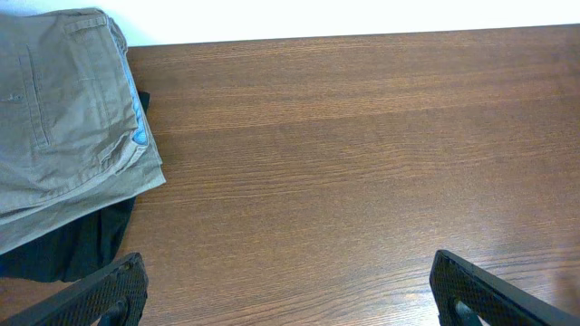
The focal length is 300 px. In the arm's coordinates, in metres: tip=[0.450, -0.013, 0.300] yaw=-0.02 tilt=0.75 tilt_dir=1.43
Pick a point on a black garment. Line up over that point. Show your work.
Black garment: pixel (63, 256)
Where the gripper would land: (264, 255)
Error right in the image ≈ -0.235 m
Error up in the image ≈ -0.004 m
Image right, in the arm's axes = (cos(yaw), sin(yaw)) = (cos(-0.02), sin(-0.02)) = (1.000, -0.020)
Image up, in the arm's axes = (-sin(yaw), cos(yaw)) = (0.020, 1.000)
Move = error right × image right + error up × image up = -0.235 × (1.000, -0.020) + (-0.004) × (0.020, 1.000) = (-0.235, 0.001) m
Target = tip + move = (0.450, -0.013) + (-0.235, 0.001) = (0.215, -0.012) m
Length of the move = √((-0.235)² + 0.001²) = 0.235 m
Lined up to begin with (within 0.02 m)? 0.235 ≥ 0.02, so no
